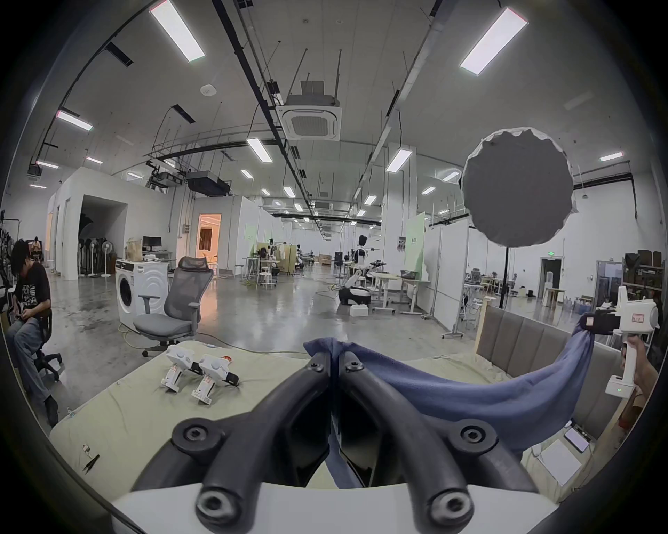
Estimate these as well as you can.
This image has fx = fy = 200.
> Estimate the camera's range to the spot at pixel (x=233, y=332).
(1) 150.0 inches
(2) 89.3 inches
(2)
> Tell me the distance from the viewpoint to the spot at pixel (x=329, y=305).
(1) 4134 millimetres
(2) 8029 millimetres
(1)
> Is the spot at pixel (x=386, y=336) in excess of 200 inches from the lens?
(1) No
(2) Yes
(1)
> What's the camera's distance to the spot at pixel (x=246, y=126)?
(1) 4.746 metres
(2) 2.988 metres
(1)
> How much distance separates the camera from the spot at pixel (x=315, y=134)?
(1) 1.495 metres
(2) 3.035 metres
(2)
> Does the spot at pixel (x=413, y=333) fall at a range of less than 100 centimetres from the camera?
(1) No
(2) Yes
(1)
